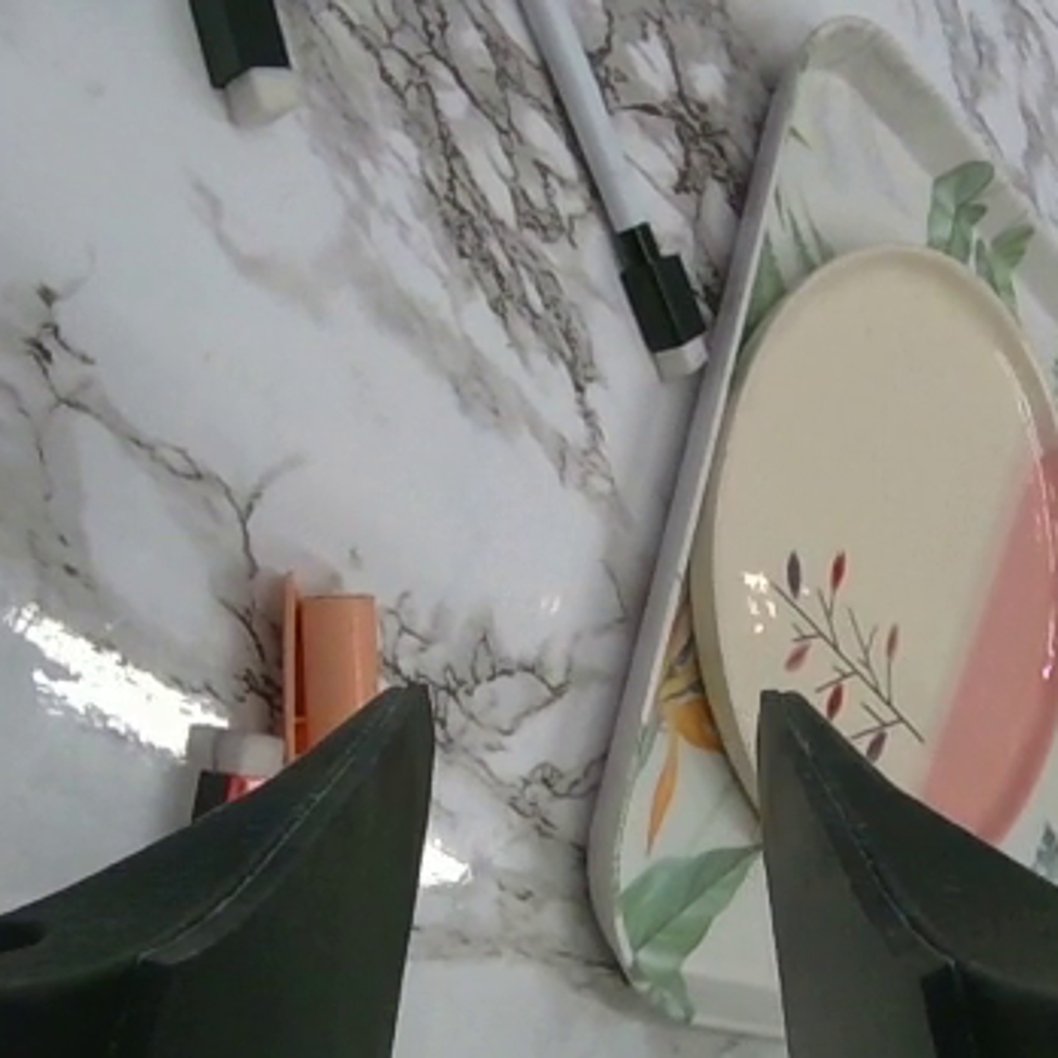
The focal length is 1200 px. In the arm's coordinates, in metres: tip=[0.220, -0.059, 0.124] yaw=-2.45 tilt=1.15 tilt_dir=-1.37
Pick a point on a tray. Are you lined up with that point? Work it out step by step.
Tray: pixel (871, 162)
Spot straight below the gripper: (182, 698)
Gap right in the image ≈ 0.228 m
Gap up in the image ≈ 0.171 m
Image right, in the arm's axes = (cos(yaw), sin(yaw)) = (cos(-2.45), sin(-2.45)) = (-0.770, -0.638)
Image up, in the arm's axes = (-sin(yaw), cos(yaw)) = (0.638, -0.770)
Move = gap right × image right + gap up × image up = 0.228 × (-0.770, -0.638) + 0.171 × (0.638, -0.770) = (-0.066, -0.277) m
Target = tip + move = (0.220, -0.059) + (-0.066, -0.277) = (0.154, -0.336) m
Distance to move = √((-0.066)² + (-0.277)²) = 0.285 m
Lined up (within 0.02 m)? 0.285 ≥ 0.02, so no
